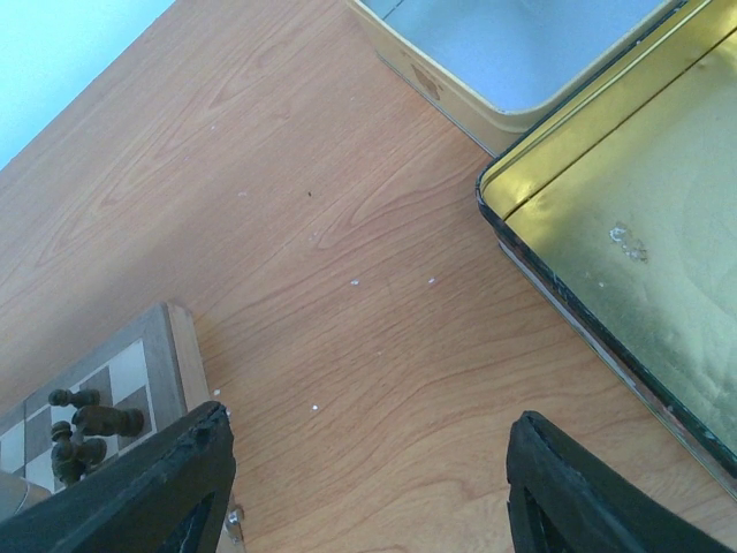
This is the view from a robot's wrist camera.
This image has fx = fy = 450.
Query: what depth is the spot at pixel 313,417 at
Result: 25.4 centimetres
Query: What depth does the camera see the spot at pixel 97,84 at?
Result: 50.4 centimetres
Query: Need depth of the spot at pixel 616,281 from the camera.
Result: 20.6 centimetres
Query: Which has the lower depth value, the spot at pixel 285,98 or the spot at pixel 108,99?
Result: the spot at pixel 285,98
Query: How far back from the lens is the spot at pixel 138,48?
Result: 48.7 centimetres
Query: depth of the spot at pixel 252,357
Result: 28.6 centimetres
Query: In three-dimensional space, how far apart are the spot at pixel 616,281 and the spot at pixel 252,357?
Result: 21.0 centimetres
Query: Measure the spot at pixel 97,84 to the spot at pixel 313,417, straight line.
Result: 47.5 centimetres
